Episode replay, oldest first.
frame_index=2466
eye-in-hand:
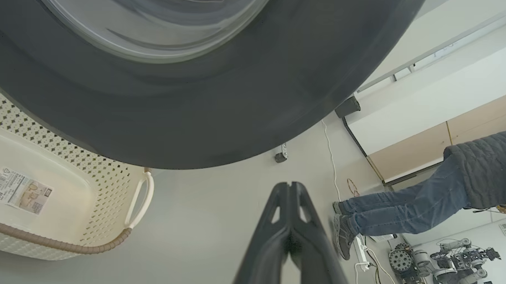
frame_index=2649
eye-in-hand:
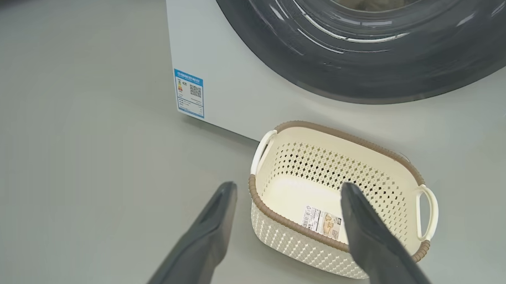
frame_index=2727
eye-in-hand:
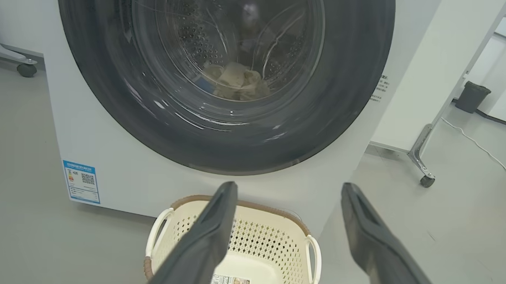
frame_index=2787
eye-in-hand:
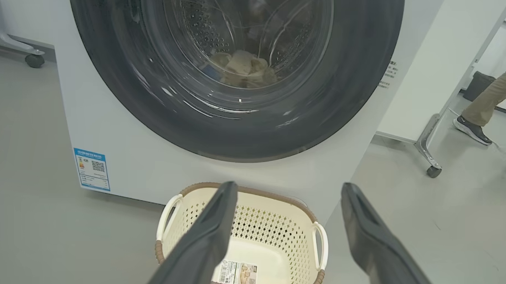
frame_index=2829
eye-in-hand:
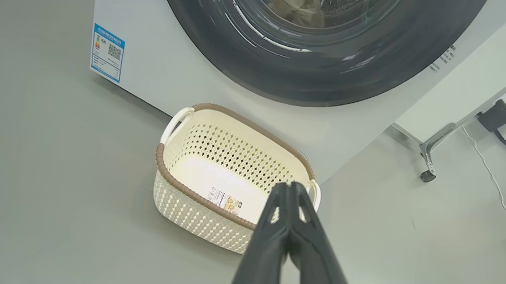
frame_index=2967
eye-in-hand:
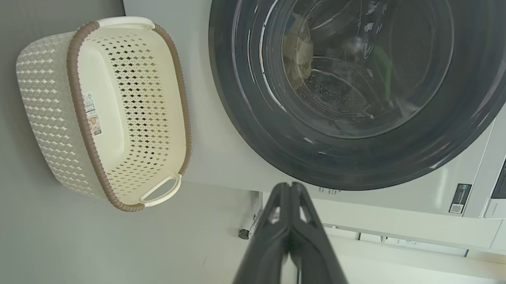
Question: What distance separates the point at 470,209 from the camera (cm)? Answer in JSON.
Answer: {"answer_cm": 43.7}

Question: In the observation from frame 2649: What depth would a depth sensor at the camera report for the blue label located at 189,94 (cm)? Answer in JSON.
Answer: {"answer_cm": 58.8}

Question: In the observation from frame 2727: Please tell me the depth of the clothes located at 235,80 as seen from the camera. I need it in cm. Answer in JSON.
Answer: {"answer_cm": 50.6}

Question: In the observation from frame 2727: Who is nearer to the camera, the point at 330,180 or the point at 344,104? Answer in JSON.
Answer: {"answer": "point at 344,104"}

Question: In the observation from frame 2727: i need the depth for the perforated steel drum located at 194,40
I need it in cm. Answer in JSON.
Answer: {"answer_cm": 48.0}

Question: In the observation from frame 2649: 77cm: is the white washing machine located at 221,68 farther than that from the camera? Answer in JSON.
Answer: {"answer": false}

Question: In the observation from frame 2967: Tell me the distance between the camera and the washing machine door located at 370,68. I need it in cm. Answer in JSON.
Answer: {"answer_cm": 44.8}

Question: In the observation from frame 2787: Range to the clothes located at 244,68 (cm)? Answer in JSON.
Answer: {"answer_cm": 50.1}

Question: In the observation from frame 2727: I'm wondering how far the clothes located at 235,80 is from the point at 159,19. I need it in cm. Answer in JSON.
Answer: {"answer_cm": 15.3}

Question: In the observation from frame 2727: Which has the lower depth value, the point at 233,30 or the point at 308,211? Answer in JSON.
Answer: {"answer": "point at 233,30"}

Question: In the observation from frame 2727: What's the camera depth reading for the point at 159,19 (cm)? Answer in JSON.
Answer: {"answer_cm": 44.9}

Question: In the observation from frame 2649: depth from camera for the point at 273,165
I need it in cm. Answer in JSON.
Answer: {"answer_cm": 51.9}

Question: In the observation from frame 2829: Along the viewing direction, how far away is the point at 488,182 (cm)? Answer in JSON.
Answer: {"answer_cm": 157.5}

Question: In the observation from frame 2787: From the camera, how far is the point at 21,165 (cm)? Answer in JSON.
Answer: {"answer_cm": 69.3}

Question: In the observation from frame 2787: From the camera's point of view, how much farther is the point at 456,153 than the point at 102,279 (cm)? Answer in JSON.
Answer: {"answer_cm": 87.7}

